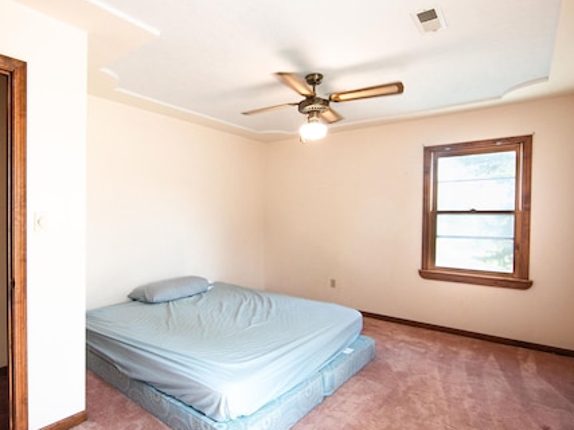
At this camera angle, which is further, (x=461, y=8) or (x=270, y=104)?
(x=270, y=104)

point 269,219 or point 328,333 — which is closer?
point 328,333

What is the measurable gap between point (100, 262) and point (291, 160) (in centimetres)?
314

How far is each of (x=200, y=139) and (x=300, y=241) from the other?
210cm

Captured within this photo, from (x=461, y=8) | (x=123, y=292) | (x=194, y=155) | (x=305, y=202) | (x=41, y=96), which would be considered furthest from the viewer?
(x=305, y=202)

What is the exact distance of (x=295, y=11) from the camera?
2115 millimetres

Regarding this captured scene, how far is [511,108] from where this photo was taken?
4105 mm

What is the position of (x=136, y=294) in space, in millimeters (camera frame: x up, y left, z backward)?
(-864, 1633, -3620)

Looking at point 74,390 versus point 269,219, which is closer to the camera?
point 74,390

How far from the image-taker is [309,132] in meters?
2.90

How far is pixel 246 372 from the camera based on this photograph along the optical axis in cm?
214

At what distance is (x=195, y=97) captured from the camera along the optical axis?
3.56m

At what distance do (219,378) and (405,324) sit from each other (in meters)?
3.18

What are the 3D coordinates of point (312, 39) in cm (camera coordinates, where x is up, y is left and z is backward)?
(118, -15, -247)

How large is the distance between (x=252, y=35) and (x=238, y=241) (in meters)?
3.39

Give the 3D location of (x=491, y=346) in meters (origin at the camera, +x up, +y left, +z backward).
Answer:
(-1.37, -2.07, -4.04)

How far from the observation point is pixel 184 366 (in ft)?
7.10

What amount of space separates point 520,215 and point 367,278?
1.78m

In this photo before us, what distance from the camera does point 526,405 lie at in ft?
9.30

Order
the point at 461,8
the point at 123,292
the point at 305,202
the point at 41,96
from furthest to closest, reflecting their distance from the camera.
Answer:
1. the point at 305,202
2. the point at 123,292
3. the point at 461,8
4. the point at 41,96

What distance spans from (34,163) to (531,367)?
4.29 meters

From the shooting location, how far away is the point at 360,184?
4917mm

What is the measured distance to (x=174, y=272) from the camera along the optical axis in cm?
430
